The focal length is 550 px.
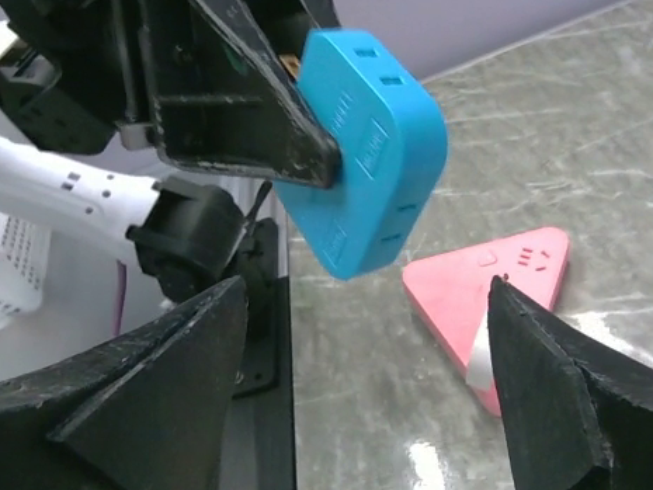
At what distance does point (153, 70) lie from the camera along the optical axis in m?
0.193

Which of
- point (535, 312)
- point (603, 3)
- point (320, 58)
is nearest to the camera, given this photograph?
point (535, 312)

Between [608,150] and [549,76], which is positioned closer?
[608,150]

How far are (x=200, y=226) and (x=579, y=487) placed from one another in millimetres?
406

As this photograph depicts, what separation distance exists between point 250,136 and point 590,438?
143 millimetres

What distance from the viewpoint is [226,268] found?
495 millimetres

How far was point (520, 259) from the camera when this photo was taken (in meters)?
0.420

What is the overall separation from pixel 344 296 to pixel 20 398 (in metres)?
0.451

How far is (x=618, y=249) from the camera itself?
42.6 cm

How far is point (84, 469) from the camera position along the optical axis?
75 mm

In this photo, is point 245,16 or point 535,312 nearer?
point 535,312

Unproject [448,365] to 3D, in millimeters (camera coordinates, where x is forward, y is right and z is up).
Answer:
(436, 98, -96)

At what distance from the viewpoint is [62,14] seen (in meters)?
0.257

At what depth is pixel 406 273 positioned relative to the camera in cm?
44.1

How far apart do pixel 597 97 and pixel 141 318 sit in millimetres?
536

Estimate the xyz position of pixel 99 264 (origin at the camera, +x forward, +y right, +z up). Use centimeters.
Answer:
(70.6, -27.6, -2.3)

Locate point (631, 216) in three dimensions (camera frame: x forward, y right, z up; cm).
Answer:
(43.7, 25.5, 2.3)

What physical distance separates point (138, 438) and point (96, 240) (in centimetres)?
40.3

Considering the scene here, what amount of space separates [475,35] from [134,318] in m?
0.526

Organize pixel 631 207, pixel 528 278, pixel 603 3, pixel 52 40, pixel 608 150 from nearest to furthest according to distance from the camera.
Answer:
pixel 52 40
pixel 528 278
pixel 631 207
pixel 608 150
pixel 603 3

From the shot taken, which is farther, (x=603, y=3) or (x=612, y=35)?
(x=603, y=3)

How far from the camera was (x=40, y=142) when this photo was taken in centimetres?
33.3

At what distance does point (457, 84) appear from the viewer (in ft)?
2.068
